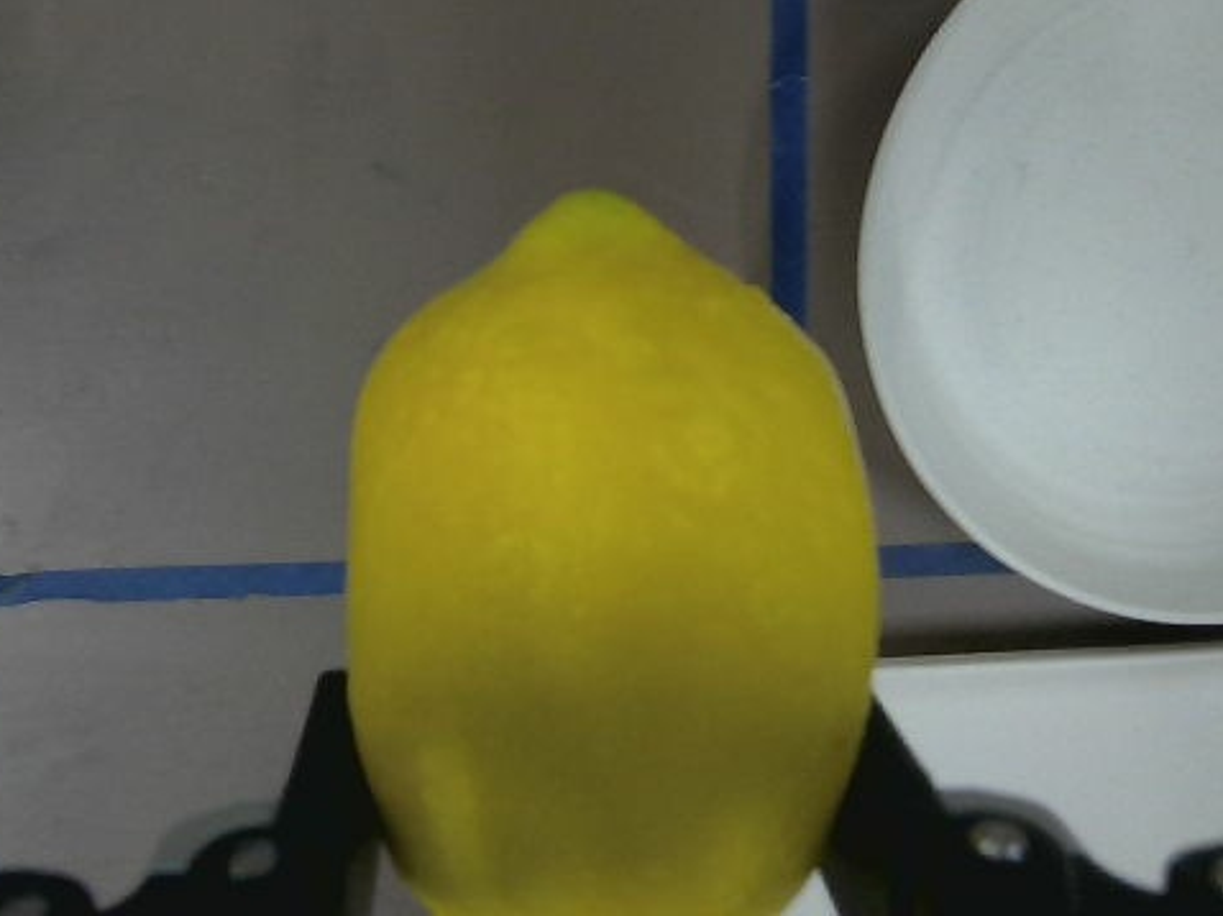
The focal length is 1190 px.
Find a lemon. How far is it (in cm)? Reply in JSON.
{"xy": [610, 607], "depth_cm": 11.9}
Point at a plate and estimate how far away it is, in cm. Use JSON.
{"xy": [1088, 249], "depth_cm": 32.4}
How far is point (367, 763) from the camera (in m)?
0.13
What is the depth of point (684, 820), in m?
0.12
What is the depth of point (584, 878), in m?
0.12
